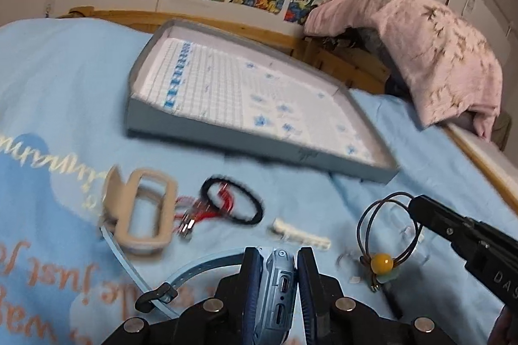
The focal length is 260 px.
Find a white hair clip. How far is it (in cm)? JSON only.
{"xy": [303, 235], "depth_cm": 21.7}
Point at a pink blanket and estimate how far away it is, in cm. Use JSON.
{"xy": [422, 51], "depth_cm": 50.7}
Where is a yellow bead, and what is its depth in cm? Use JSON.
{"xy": [382, 261], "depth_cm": 18.7}
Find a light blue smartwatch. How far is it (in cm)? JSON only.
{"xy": [278, 296], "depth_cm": 9.6}
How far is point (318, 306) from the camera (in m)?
0.08
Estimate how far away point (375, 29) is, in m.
0.61
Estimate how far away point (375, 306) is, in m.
0.18
